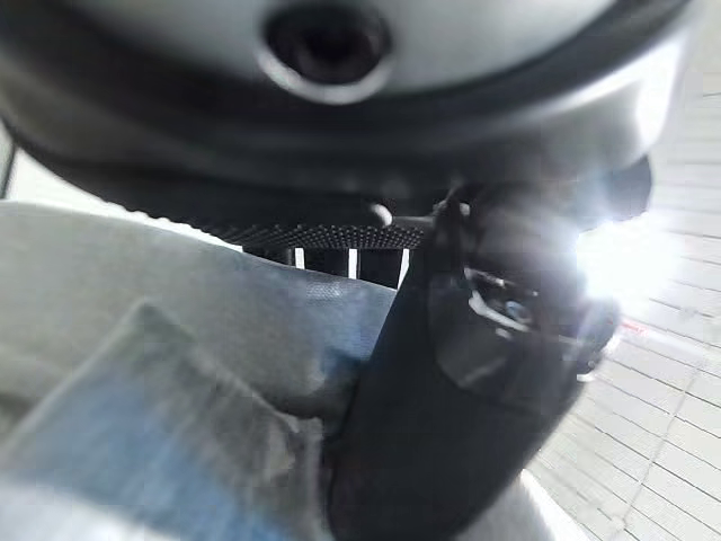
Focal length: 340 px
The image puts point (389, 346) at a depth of 75 millimeters.
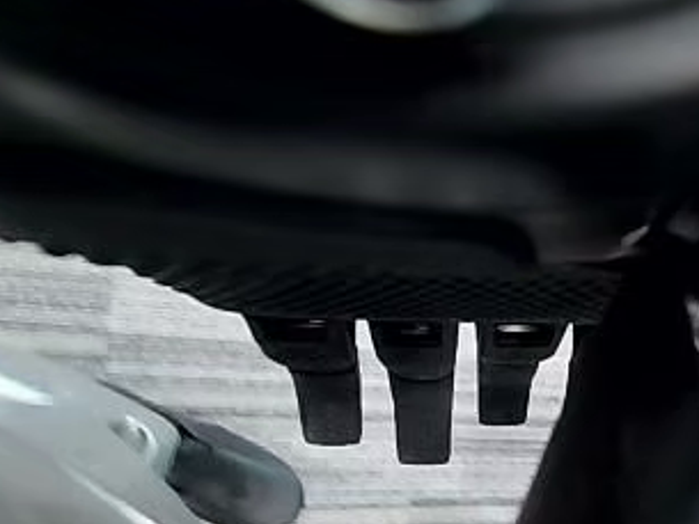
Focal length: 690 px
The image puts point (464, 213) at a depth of 63 millimeters.
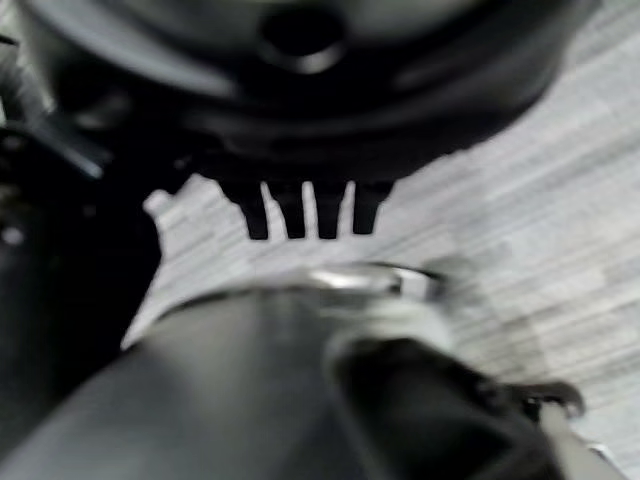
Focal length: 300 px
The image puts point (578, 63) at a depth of 503 millimeters.
